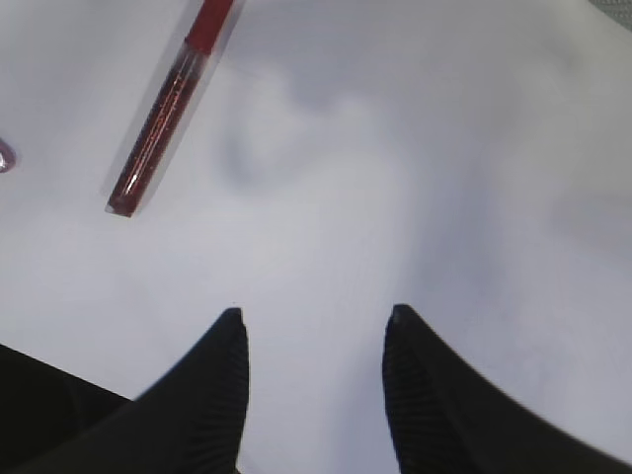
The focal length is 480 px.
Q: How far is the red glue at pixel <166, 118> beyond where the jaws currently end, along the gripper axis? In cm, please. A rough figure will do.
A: Approximately 15 cm
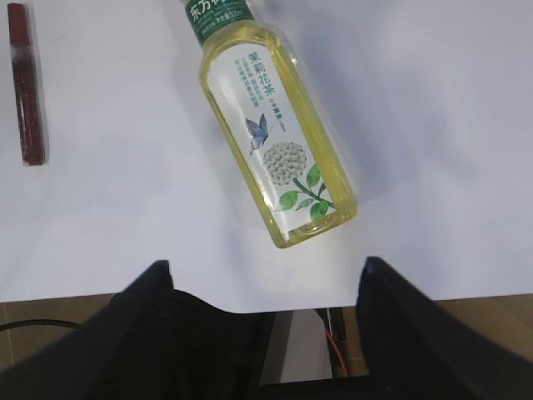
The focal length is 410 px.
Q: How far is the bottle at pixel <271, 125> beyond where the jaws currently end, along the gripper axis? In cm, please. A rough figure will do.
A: Approximately 14 cm
